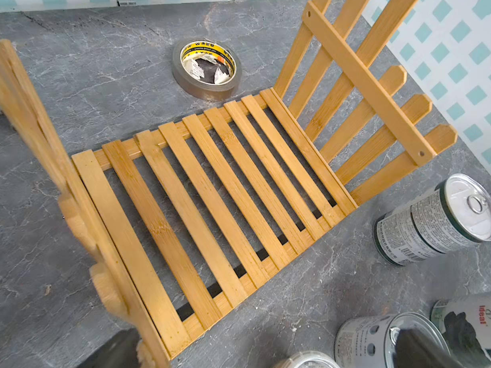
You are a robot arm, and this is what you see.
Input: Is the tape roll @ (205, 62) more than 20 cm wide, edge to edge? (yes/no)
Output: no
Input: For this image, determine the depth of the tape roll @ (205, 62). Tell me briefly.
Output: The distance between the lens and the tape roll @ (205, 62) is 40.1 cm.
